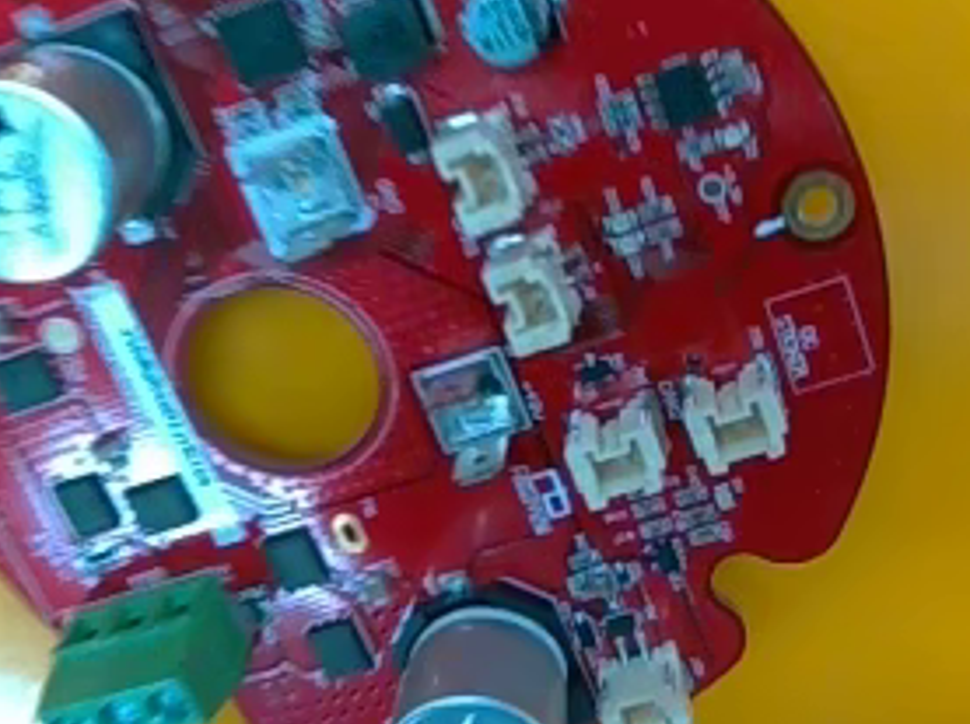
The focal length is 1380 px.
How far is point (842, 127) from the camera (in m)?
0.11
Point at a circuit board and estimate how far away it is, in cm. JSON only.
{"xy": [607, 267], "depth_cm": 11.7}
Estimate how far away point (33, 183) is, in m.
0.10
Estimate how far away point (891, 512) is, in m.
0.14
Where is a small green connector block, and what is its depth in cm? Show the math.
Position in the image: (187, 648)
Edges: (40, 697), (251, 633)
Span in the image = √((251 − 40)² + (697 − 633)²) = 220 px
Physical span ≈ 2.0 cm
Distance from the camera = focal length × physical span ÷ span in the image = 1380 × 2.0 ÷ 220 = 12.5 cm
